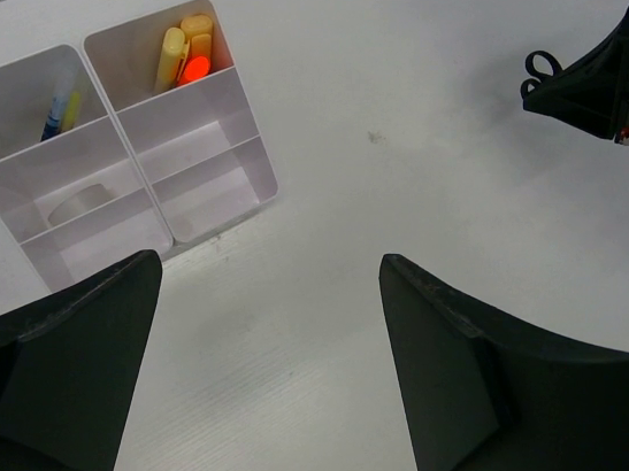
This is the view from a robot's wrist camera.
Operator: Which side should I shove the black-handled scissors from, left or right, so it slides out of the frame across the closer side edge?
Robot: left
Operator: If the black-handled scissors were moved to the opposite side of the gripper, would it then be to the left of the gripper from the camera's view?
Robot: yes
